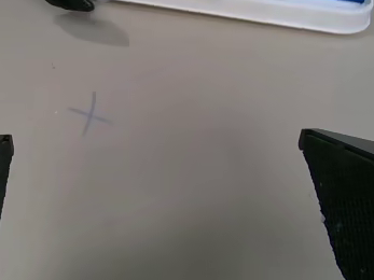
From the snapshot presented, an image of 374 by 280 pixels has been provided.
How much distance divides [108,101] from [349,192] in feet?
0.53

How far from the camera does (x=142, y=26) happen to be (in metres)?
0.27

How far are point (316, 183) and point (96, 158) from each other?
123 mm

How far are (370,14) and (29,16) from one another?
0.702 feet

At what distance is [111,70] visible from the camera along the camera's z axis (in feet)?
0.80

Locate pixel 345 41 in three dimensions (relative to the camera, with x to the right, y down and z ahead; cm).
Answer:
(9.1, -5.8, 25.9)

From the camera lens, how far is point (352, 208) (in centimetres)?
8.7

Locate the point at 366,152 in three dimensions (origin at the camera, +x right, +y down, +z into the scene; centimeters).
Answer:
(3.2, 0.2, 8.4)

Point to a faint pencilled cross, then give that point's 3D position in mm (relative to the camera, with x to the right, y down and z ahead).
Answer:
[92, 115], at (-50, -13, 222)

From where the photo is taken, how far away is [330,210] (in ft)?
0.32

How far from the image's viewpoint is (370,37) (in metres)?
0.26

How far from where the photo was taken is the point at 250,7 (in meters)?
0.26

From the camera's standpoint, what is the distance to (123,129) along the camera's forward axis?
0.21m

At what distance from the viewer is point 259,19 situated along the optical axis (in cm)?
26.2
